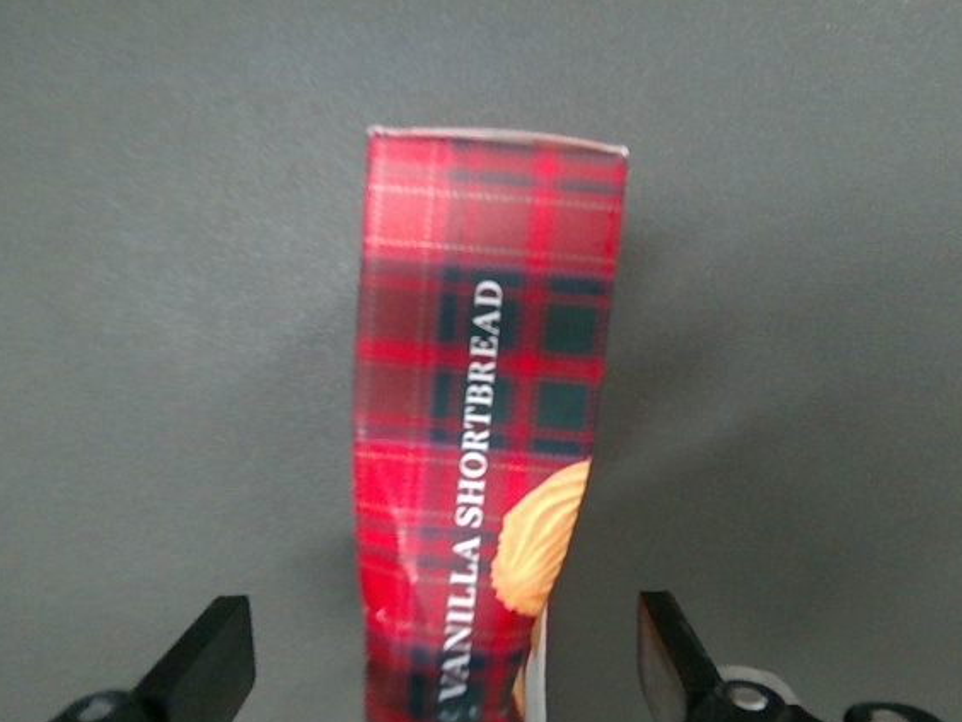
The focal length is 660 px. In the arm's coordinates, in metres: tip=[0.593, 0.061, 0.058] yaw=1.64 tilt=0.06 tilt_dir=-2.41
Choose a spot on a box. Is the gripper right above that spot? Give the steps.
Box: pixel (476, 429)
Spot straight below the gripper: (440, 598)
Error right in the picture ≈ 0.013 m
Error up in the picture ≈ 0.052 m
Picture right, in the arm's axes = (cos(yaw), sin(yaw)) = (cos(1.64), sin(1.64)) = (-0.069, 0.998)
Picture up, in the arm's axes = (-sin(yaw), cos(yaw)) = (-0.998, -0.069)
Move = error right × picture right + error up × picture up = 0.013 × (-0.069, 0.998) + 0.052 × (-0.998, -0.069) = (-0.053, 0.009) m
Goal = tip + move = (0.593, 0.061) + (-0.053, 0.009) = (0.540, 0.070) m
Distance to move = √((-0.053)² + 0.009²) = 0.054 m
Lined up (within 0.02 m)? 0.054 ≥ 0.02, so no
